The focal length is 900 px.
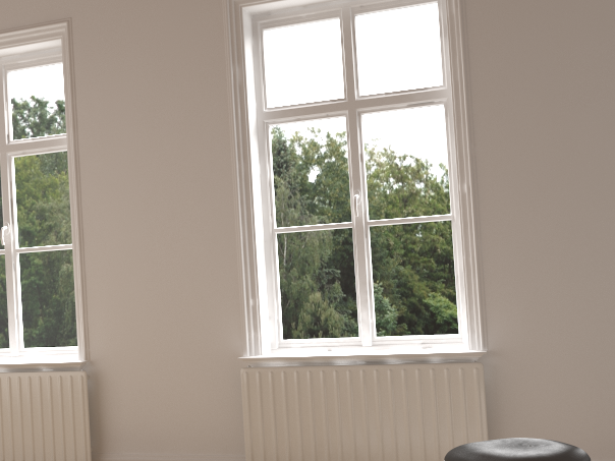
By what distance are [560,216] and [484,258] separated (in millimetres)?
397

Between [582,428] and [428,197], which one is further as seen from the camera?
[428,197]

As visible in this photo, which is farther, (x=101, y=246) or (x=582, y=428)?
(x=101, y=246)

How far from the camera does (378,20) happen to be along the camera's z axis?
479cm

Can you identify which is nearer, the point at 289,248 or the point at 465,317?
the point at 465,317

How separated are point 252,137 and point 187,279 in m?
0.83

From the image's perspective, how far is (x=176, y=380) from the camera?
15.8 feet

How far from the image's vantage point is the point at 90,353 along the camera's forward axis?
498cm

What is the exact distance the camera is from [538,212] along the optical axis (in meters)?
4.33

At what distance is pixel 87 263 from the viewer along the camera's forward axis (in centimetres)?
500

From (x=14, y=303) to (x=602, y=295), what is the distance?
3296mm

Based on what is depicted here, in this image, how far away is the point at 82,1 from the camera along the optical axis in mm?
5055

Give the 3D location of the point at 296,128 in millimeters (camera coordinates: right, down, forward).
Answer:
(-60, -549, 4899)

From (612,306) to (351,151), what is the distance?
1.49 meters

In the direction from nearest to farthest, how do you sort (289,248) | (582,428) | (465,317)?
(582,428), (465,317), (289,248)

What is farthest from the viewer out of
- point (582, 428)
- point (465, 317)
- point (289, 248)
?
point (289, 248)

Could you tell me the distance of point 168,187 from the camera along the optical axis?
16.0 feet

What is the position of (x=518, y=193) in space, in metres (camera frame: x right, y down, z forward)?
(0.99, -0.17, 4.36)

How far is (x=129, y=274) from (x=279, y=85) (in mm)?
1318

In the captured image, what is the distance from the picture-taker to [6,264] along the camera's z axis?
5.35 metres

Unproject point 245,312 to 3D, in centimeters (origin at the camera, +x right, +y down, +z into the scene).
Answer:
(-32, 43, 472)

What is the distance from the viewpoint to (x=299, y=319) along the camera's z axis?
486 cm

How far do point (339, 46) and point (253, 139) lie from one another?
2.21 ft
